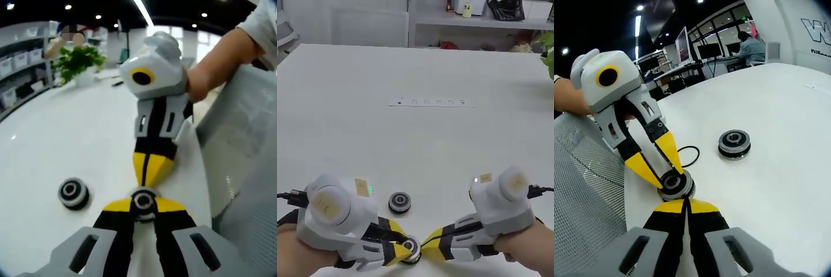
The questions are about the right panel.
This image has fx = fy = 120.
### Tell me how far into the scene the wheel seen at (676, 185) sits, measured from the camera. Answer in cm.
roughly 12.1 cm

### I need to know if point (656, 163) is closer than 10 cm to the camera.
no

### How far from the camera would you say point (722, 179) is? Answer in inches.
roughly 5.2 in

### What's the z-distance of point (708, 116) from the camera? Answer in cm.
roughly 26.6 cm

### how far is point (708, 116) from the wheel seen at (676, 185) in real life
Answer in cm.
roughly 18.2 cm

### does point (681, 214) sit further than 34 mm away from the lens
yes

